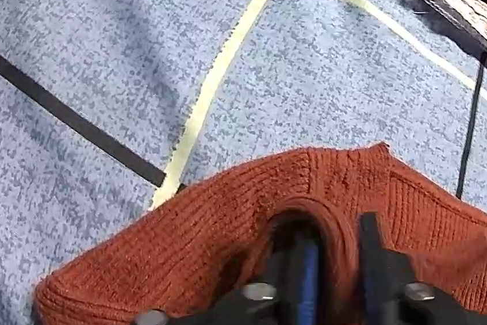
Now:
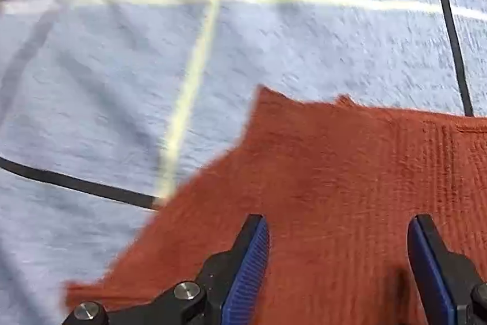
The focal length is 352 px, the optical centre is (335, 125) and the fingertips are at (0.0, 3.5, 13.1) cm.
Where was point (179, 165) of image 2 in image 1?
[199, 145]
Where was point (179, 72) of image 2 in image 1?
[223, 25]
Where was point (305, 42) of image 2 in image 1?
[356, 59]
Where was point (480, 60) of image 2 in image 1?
[483, 148]
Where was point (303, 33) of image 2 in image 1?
[358, 47]
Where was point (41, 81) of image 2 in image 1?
out of view
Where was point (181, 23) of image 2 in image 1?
out of view
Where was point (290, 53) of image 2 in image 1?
[340, 63]
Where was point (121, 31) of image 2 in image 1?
out of view
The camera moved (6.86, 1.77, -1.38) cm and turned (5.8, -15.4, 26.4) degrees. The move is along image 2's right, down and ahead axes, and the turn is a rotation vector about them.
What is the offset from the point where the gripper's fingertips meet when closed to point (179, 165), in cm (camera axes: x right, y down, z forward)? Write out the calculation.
In image 1: (199, 145)
Lens distortion: large, but it mostly cancels out here
Corrected for the turn = (199, 145) rotated by (-5.8, 15.4, -26.4) degrees = (325, 213)
Disparity in x = 325 - 179 = 146 px
Pixels from centre = 325 - 335 = -10 px
Depth = (focal length * move right - pixels from centre * move ahead) / disparity = (352 * 6.86 - (-10) * (-1.38)) / 146 = (2414.72 - 13.8) / 146 = 2400.92 / 146 = 16.4 cm
Right of the camera ~ -7.9 cm
Down from the camera ~ 2.0 cm
Offset = (right, down, depth) - fingertips = (-7.9, 2.0, 16.4) - (0.0, 3.5, 13.1) = (-7.9, -1.5, 3.3) cm
Between the fingers? no
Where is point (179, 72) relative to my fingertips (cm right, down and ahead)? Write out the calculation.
In image 1: (223, 25)
Lens distortion: large, but it mostly cancels out here
Corrected for the turn = (223, 25) rotated by (-5.8, 15.4, -26.4) degrees = (297, 101)
Disparity in x = 297 - 179 = 118 px
Pixels from centre = 297 - 335 = -38 px
Depth = (focal length * move right - pixels from centre * move ahead) / disparity = (352 * 6.86 - (-38) * (-1.38)) / 118 = (2414.72 - 52.44) / 118 = 2362.28 / 118 = 20.0 cm
Right of the camera ~ -9.6 cm
Down from the camera ~ -3.3 cm
Offset = (right, down, depth) - fingertips = (-9.6, -3.3, 20.0) - (0.0, 3.5, 13.1) = (-9.6, -6.8, 6.9) cm
Between the fingers? no
